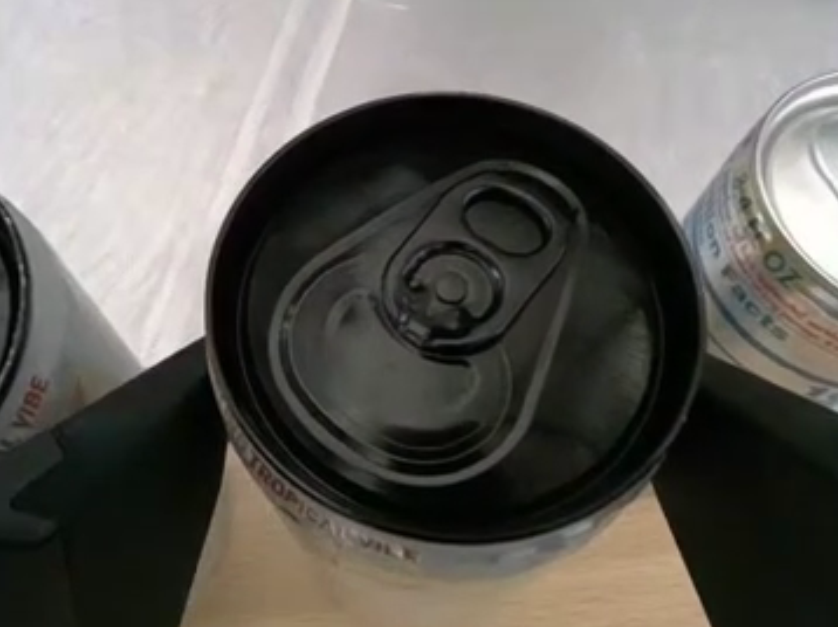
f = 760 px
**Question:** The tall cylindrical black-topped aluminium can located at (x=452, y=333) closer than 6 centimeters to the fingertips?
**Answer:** yes

